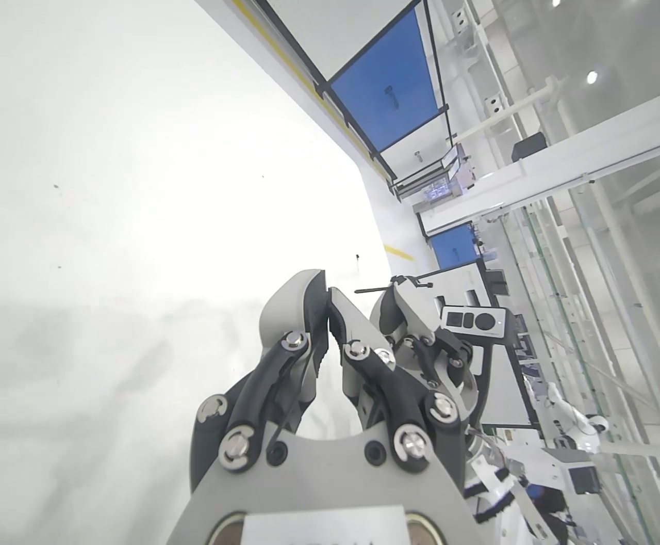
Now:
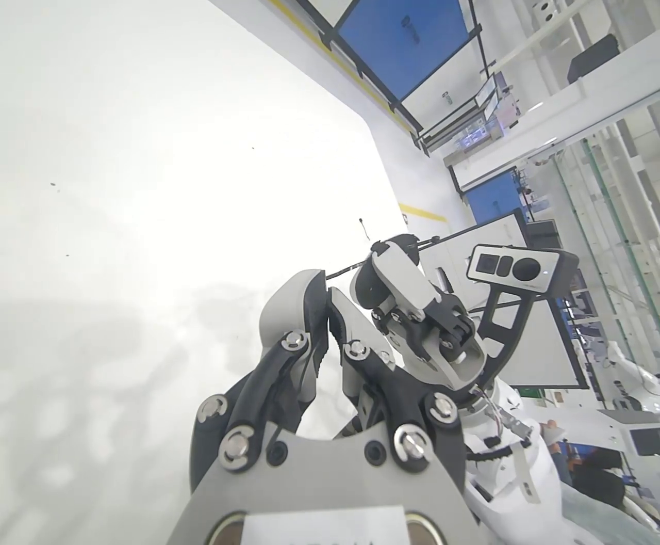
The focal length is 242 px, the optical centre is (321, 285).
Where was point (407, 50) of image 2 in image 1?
[388, 111]
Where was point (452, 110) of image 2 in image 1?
[422, 167]
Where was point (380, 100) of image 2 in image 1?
[362, 148]
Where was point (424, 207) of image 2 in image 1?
[395, 245]
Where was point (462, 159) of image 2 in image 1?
[428, 209]
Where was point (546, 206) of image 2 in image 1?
[495, 257]
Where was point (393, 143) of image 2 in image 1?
[369, 188]
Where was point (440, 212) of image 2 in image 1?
[408, 251]
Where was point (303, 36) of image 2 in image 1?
[298, 82]
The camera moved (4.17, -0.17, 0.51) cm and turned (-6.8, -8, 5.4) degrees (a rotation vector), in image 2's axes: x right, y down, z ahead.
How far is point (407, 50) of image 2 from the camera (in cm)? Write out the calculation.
Match in image 1: (388, 111)
Lens distortion: too large to triangulate
Depth by eye ~ 210.4 cm
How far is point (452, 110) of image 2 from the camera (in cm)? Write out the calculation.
Match in image 1: (422, 167)
Lens distortion: too large to triangulate
Depth by eye ~ 312.5 cm
